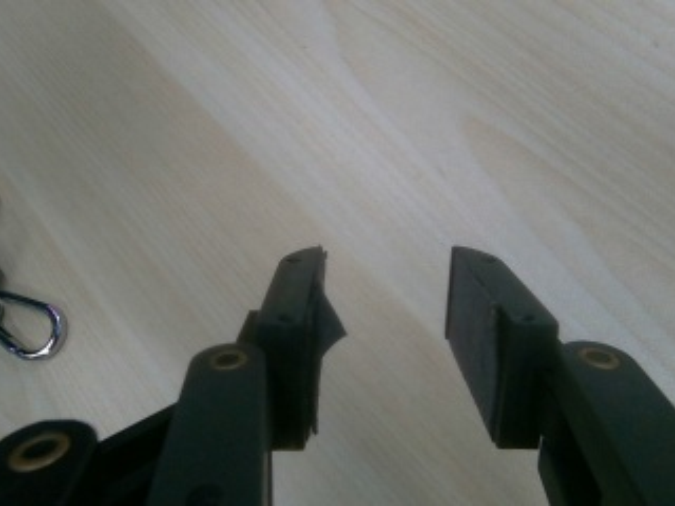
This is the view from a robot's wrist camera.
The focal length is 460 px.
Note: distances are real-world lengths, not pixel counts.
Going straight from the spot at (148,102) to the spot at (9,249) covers 3 in.
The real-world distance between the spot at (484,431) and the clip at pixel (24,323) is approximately 7 in.
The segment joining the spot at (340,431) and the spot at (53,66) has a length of 8 in.
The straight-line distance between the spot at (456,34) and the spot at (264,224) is 4 in.
